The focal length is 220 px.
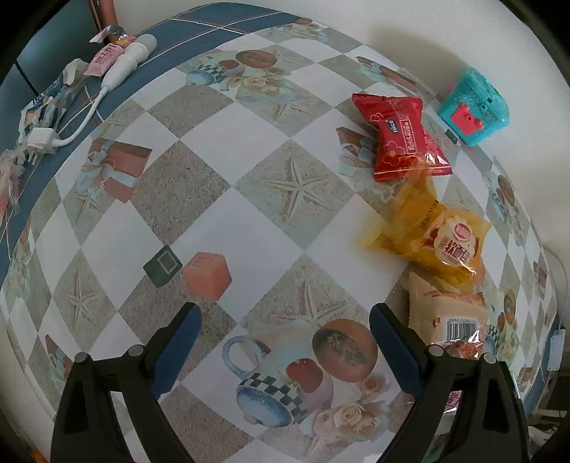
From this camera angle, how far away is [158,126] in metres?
0.150

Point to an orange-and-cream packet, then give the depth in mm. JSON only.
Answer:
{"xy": [449, 313], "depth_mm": 105}

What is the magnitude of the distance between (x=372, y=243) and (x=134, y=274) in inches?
6.64

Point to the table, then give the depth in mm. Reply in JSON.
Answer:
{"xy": [221, 221], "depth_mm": 140}

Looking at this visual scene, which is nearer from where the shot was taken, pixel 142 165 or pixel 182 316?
pixel 182 316

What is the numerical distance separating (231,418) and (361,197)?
0.186 m

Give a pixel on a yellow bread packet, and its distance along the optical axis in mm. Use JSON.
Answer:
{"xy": [440, 242], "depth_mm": 111}

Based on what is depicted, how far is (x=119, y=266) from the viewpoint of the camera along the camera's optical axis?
12.4cm

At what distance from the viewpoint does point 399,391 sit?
12.6cm

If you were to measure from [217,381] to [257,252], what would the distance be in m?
0.090

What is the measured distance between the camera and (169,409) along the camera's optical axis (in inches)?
4.18

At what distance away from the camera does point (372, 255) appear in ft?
0.480

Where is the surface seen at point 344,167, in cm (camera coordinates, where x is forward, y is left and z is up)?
(15.9, -4.7, 6.0)

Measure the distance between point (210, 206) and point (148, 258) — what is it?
0.057 m

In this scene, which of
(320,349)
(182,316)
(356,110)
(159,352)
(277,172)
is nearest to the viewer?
(159,352)

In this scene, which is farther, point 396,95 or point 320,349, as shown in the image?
point 396,95

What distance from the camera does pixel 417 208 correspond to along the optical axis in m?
0.116

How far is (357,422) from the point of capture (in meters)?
0.118

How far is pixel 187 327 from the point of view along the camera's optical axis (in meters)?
0.091

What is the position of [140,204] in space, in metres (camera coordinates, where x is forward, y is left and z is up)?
(0.135, 0.107, 0.030)

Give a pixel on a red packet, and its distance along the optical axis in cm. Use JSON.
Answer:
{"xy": [401, 137], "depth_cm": 13.6}
